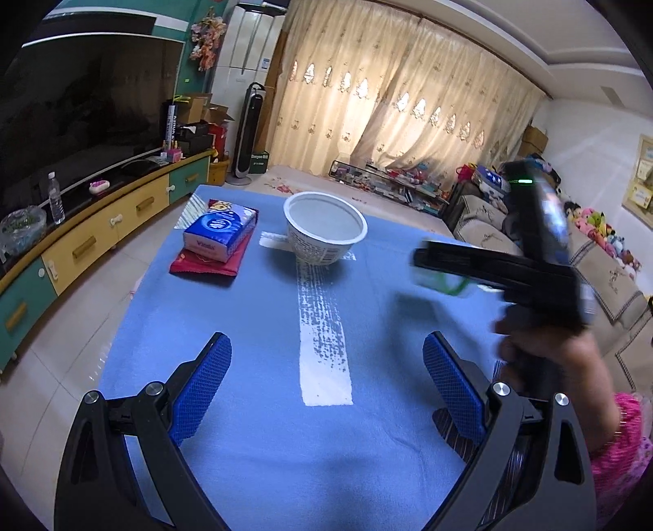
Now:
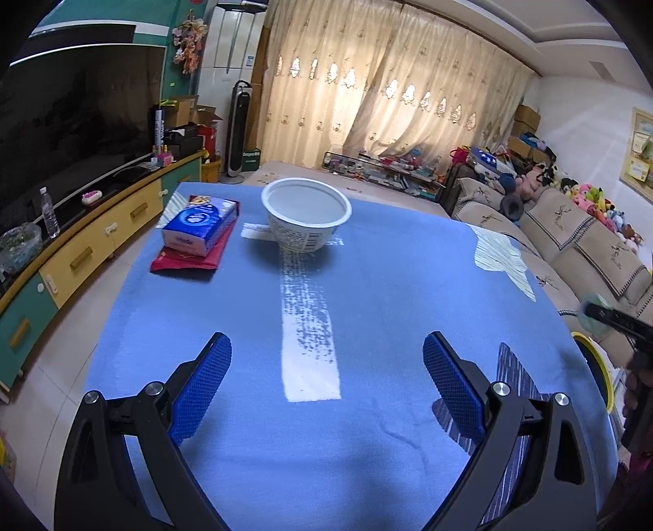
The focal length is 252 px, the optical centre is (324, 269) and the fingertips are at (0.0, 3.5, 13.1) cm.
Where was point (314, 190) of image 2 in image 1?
[333, 206]
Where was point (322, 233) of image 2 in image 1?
[339, 248]
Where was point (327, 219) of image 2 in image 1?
[345, 236]
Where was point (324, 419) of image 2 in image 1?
[336, 423]
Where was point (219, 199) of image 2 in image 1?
[239, 206]
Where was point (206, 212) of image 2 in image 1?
[228, 219]
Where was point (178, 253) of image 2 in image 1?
[198, 257]
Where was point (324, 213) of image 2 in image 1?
[342, 229]
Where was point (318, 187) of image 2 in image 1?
[336, 203]
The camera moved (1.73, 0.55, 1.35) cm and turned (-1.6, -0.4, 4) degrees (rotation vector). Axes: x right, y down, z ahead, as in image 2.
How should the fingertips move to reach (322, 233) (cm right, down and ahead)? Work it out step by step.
In image 1: (339, 248)
Lens distortion: small
Corrected for the turn = (339, 248) rotated by (1.6, 0.4, -4) degrees = (339, 240)
Shift in x = 339 - 322 = 17 px
Pixels from centre = 339 - 324 = 15 px
Depth = (focal length · move right - pixels from centre · move ahead) / shift = (252 · 1.73 - 15 · 1.35) / 17 = (435.96 - 20.25) / 17 = 415.71 / 17 = 24.5 cm
Right of the camera = (x - centre x) · depth / focal length = (322 - 324) · 24.5 / 252 = -0.2 cm
Down from the camera = (y - centre y) · depth / focal length = (233 - 269) · 24.5 / 252 = -3.5 cm
Offset = (right, down, depth) - fingertips = (-0.2, -3.5, 24.5) - (0.0, 3.5, 13.1) = (-0.2, -7.0, 11.4) cm
Between the fingers? no
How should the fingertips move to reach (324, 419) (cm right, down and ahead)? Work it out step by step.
In image 1: (336, 423)
Lens distortion: too large to triangulate
Estimated depth ≈ 13.9 cm
Right of the camera ≈ 0.0 cm
Down from the camera ≈ 9.5 cm
Offset = (right, down, depth) - fingertips = (0.0, 9.5, 13.9) - (0.0, 3.5, 13.1) = (0.0, 6.0, 0.8) cm
Between the fingers? no
